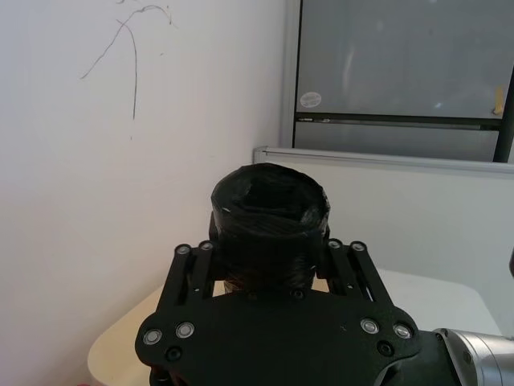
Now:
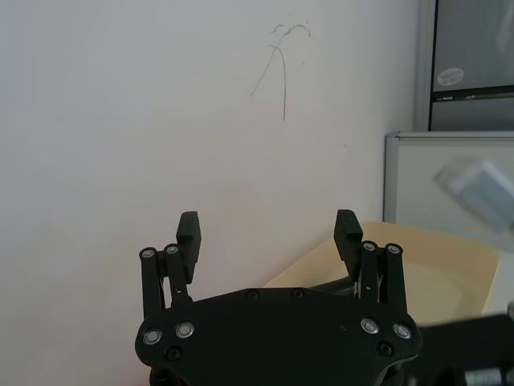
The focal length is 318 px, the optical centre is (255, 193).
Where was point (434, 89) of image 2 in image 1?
[297, 109]
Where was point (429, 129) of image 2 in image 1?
[293, 146]
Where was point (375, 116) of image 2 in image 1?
[243, 127]
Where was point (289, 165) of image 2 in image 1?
[141, 173]
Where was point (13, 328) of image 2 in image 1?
out of view
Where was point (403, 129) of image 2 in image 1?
[270, 144]
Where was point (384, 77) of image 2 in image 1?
[252, 89]
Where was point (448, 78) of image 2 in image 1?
[309, 100]
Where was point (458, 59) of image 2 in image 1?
[317, 85]
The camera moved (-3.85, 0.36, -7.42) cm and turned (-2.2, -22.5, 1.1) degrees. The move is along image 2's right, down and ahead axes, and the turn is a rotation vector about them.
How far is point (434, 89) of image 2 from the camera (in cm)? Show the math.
In image 1: (297, 109)
Lens distortion: small
Without the rotation = (297, 109) rotated by (2.2, 22.5, -1.1) degrees = (438, 80)
Parallax in y = 80 - 89 = -9 px, too small to triangulate
Depth by eye ~ 92.0 cm
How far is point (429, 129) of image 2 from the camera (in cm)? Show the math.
In image 1: (293, 146)
Lens distortion: small
Without the rotation = (293, 146) rotated by (2.2, 22.5, -1.1) degrees = (433, 124)
Parallax in y = 124 - 129 = -5 px, too small to triangulate
Depth by eye ~ 95.9 cm
